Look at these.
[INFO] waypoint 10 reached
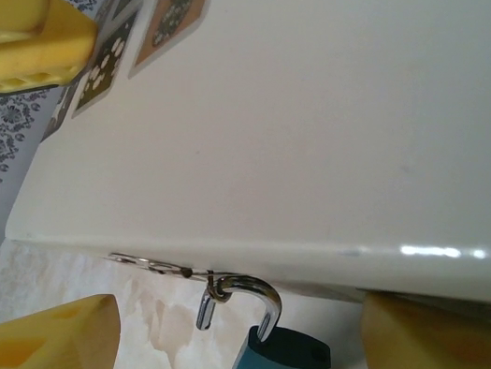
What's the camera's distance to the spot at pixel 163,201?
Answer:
Approx. 6.7 cm
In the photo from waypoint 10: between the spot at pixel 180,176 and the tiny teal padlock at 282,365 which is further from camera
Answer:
The tiny teal padlock at 282,365
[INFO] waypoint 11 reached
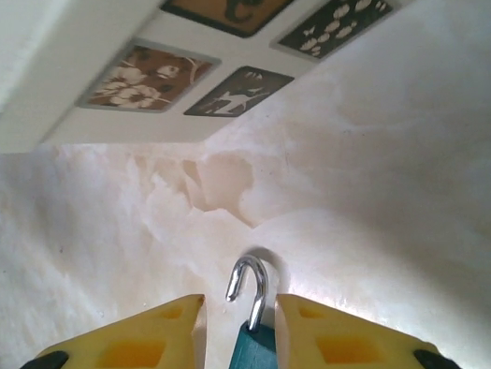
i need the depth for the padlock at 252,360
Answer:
Approx. 13.2 cm
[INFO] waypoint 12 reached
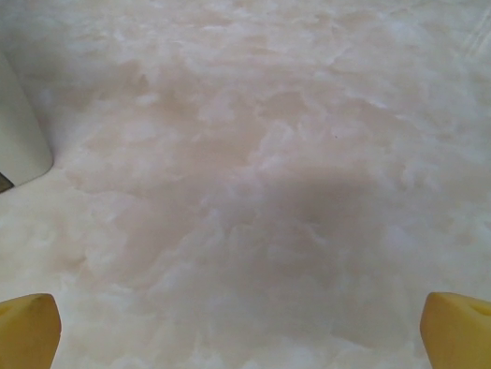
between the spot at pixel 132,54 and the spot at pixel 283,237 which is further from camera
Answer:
The spot at pixel 132,54
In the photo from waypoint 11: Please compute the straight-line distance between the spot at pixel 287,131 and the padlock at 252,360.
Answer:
Approx. 8.2 cm
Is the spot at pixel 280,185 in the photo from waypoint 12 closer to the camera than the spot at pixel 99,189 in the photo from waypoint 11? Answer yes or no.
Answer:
No
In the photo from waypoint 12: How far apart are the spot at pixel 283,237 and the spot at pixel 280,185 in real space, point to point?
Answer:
Approx. 3.7 cm
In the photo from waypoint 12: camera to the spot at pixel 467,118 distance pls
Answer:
Approx. 27.6 cm
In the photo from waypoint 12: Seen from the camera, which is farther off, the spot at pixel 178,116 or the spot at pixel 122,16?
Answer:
The spot at pixel 122,16
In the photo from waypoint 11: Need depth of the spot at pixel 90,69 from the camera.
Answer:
Approx. 7.5 cm
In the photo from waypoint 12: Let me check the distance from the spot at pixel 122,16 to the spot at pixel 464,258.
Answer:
Approx. 33.1 cm
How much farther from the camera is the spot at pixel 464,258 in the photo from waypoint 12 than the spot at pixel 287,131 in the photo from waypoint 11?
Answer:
9.6 cm
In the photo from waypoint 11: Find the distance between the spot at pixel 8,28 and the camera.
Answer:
Approx. 6.7 cm
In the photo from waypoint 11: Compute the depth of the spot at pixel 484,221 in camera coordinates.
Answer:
Approx. 9.4 cm
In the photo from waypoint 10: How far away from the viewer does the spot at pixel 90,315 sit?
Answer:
Approx. 7.8 cm
